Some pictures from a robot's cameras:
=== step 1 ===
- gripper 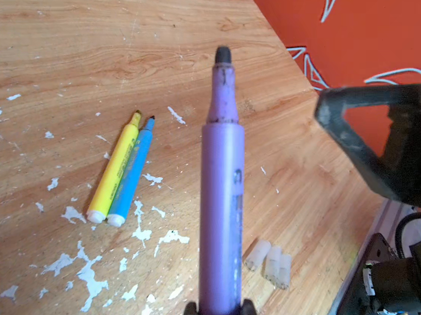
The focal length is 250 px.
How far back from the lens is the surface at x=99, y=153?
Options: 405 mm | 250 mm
250 mm
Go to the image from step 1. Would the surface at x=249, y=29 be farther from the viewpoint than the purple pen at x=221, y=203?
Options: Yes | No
Yes
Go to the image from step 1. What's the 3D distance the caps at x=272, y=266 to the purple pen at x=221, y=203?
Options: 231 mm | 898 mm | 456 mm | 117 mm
231 mm
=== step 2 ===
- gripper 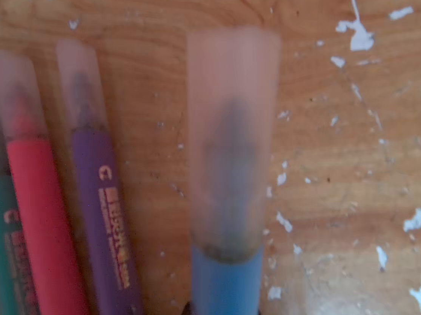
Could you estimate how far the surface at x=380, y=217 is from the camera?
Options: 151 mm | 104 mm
104 mm
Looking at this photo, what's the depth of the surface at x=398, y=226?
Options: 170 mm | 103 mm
103 mm
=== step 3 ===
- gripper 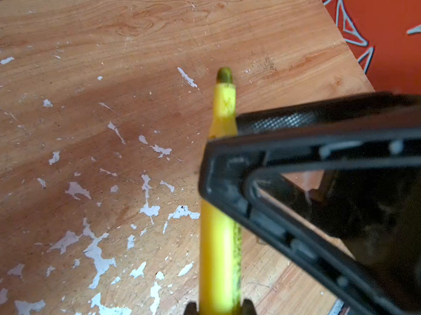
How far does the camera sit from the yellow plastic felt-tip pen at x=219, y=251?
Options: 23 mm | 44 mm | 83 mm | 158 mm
83 mm
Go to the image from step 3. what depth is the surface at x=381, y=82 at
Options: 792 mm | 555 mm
555 mm
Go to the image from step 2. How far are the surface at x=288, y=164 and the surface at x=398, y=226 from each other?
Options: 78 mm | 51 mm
51 mm
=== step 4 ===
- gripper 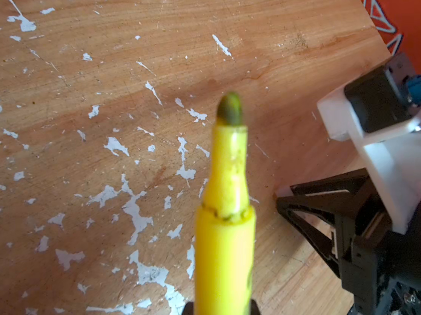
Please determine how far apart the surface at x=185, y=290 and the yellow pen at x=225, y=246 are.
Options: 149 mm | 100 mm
149 mm
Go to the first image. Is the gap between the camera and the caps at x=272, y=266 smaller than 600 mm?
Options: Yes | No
Yes
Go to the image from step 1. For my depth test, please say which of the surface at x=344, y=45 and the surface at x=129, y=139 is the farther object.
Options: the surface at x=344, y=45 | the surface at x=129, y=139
the surface at x=344, y=45
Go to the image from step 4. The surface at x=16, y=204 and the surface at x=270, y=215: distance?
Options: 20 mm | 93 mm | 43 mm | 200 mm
200 mm
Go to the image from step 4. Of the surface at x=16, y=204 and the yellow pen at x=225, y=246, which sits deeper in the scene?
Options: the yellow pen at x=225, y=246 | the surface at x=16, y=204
the surface at x=16, y=204
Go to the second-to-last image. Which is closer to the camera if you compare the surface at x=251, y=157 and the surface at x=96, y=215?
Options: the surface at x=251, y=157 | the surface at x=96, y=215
the surface at x=251, y=157
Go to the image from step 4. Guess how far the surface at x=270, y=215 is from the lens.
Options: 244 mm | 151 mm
244 mm
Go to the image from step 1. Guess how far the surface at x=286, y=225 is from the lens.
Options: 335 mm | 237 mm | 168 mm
335 mm
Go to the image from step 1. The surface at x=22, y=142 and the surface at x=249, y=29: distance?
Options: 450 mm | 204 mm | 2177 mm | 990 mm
450 mm
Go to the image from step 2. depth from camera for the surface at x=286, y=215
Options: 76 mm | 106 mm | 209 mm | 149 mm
106 mm
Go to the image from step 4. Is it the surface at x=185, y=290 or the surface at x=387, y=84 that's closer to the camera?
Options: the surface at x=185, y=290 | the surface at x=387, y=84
the surface at x=387, y=84
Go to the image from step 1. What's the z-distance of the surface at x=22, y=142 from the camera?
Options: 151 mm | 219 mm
219 mm
